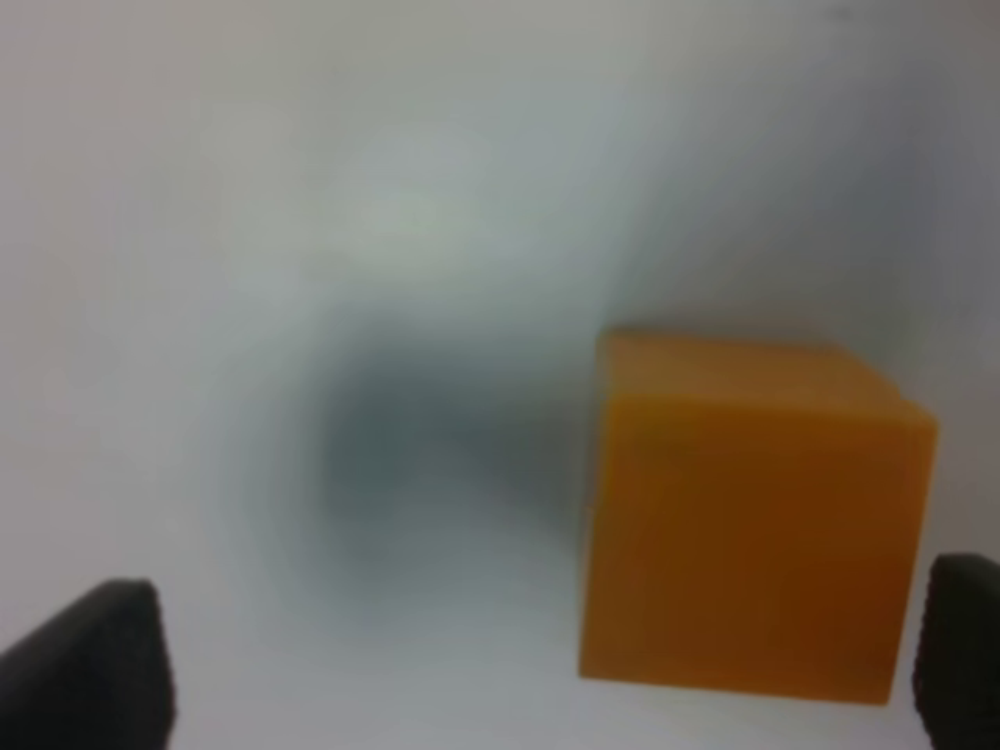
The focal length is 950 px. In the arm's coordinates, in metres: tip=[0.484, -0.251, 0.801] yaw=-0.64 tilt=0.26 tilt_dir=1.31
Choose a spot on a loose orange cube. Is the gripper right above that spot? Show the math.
Loose orange cube: at (749, 516)
Where the gripper would land: (534, 509)
Gap right in the picture ≈ 0.028 m
Gap up in the picture ≈ 0.013 m
Picture right, in the arm's axes = (cos(yaw), sin(yaw)) = (cos(-0.64), sin(-0.64)) = (0.802, -0.597)
Picture up, in the arm's axes = (-sin(yaw), cos(yaw)) = (0.597, 0.802)
Move = gap right × picture right + gap up × picture up = 0.028 × (0.802, -0.597) + 0.013 × (0.597, 0.802) = (0.030, -0.006) m
Target = tip + move = (0.484, -0.251) + (0.030, -0.006) = (0.514, -0.257) m
Length of the move = √(0.030² + (-0.006)²) = 0.031 m
Lined up (within 0.02 m)? 0.031 ≥ 0.02, so no
